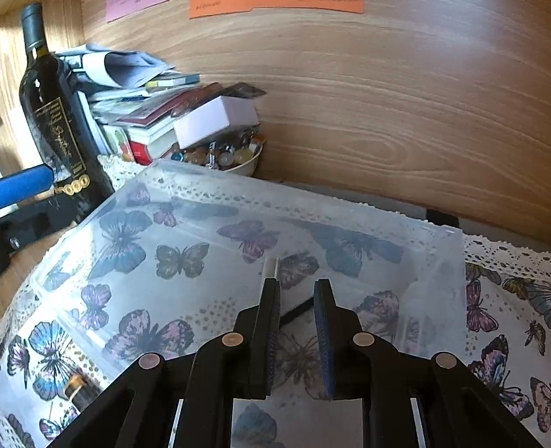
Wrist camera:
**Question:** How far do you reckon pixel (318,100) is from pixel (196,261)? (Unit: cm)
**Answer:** 20.7 cm

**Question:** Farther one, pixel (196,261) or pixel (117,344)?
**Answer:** pixel (196,261)

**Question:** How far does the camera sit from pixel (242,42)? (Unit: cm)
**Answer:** 25.5 cm

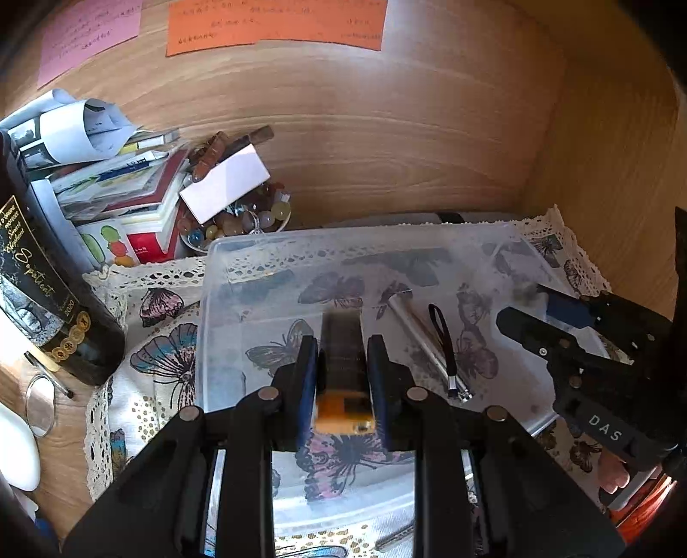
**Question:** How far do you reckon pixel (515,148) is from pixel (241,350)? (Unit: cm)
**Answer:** 45.0 cm

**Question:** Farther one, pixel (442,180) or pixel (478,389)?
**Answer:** pixel (442,180)

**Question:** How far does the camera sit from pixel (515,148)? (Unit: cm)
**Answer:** 31.2 cm

